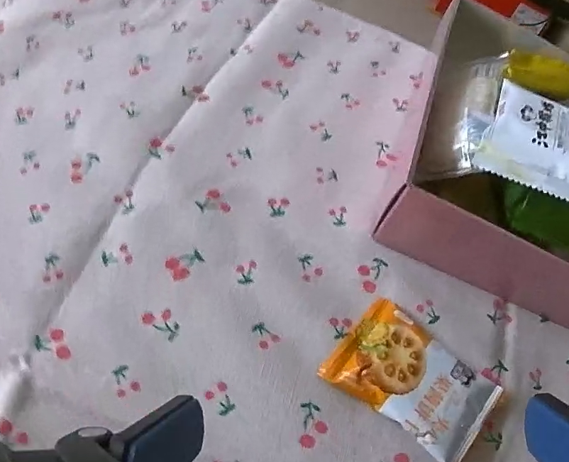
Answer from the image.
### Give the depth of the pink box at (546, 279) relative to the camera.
23.0 centimetres

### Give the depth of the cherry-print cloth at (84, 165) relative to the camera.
25.0 centimetres

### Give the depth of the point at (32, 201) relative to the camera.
23.4 centimetres

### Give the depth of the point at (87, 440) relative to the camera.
9.1 centimetres

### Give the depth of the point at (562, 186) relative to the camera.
22.4 centimetres

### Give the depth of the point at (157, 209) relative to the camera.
24.3 centimetres

